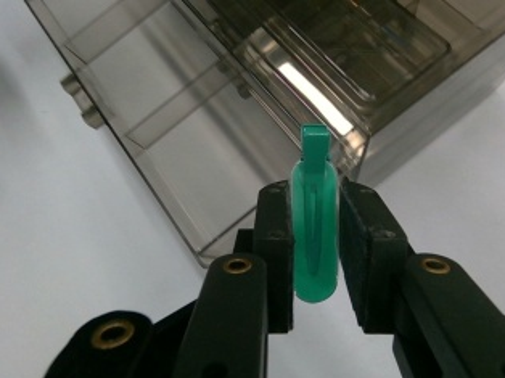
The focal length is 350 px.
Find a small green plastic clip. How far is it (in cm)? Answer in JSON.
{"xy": [316, 234], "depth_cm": 9.7}
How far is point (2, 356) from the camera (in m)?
0.225
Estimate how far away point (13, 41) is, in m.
0.305
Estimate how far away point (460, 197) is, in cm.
22.1
